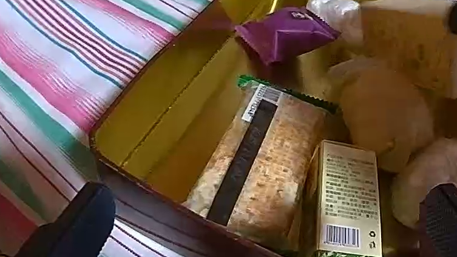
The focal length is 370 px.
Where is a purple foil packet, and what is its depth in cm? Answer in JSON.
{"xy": [283, 34], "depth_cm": 25.7}
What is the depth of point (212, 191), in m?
0.161
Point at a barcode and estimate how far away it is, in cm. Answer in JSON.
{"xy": [343, 236], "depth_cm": 14.4}
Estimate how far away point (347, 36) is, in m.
0.270
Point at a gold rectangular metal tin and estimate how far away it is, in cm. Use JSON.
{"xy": [156, 94], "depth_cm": 19.2}
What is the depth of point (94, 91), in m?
0.213
